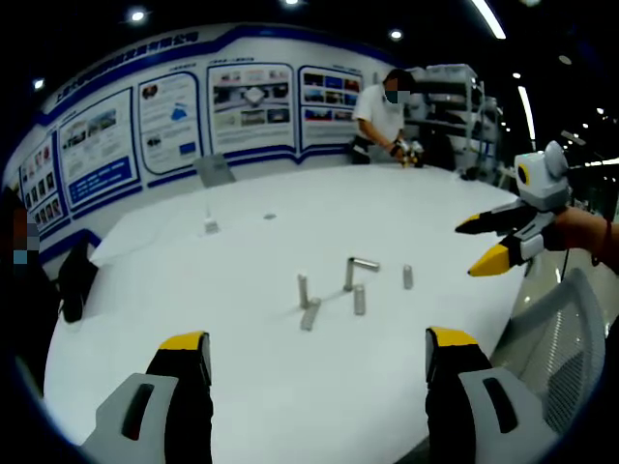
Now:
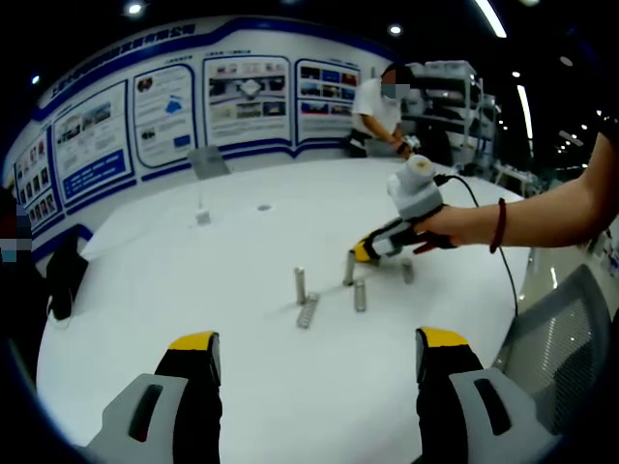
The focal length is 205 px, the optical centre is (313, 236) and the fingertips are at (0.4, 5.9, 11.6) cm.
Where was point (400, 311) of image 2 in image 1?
[400, 314]
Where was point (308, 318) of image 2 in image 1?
[310, 321]
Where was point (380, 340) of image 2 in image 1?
[378, 341]
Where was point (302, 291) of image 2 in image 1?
[305, 296]
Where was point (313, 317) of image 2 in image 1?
[315, 320]
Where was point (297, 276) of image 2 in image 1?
[300, 282]
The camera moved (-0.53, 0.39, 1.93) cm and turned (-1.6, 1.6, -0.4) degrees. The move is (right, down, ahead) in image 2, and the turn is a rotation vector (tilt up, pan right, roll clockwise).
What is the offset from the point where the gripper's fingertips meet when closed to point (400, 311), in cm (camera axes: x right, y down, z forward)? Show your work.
Match in image 1: (400, 314)
Lens distortion: too large to triangulate
Estimated depth: about 25.0 cm
Right of the camera: about 12.0 cm
Down from the camera: about 10.3 cm
Offset = (right, down, depth) - fingertips = (12.0, 10.3, 25.0) - (0.4, 5.9, 11.6) = (11.6, 4.4, 13.4) cm
Would closing now pinch that exact spot? no
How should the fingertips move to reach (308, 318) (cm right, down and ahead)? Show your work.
Match in image 1: (310, 321)
Lens distortion: small
With the camera's turn undone = (310, 321) rotated by (1.6, -1.6, 0.4) degrees = (304, 314)
Shift in x = 304 - 308 = -4 px, too small to triangulate
Estimated depth: about 24.5 cm
Right of the camera: about -0.7 cm
Down from the camera: about 10.3 cm
Offset = (right, down, depth) - fingertips = (-0.7, 10.3, 24.5) - (0.4, 5.9, 11.6) = (-1.1, 4.4, 12.9) cm
Would closing now pinch that exact spot? no
